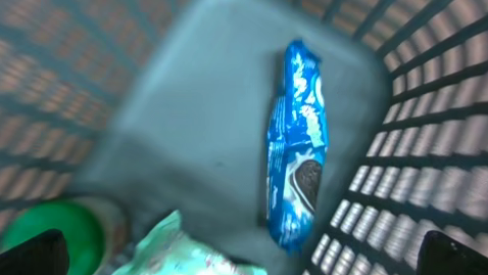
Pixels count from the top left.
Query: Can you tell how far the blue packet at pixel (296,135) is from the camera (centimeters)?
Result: 30.1 centimeters
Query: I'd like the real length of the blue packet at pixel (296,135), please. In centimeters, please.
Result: 19.0 centimeters
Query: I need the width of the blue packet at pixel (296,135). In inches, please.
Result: 2.1 inches
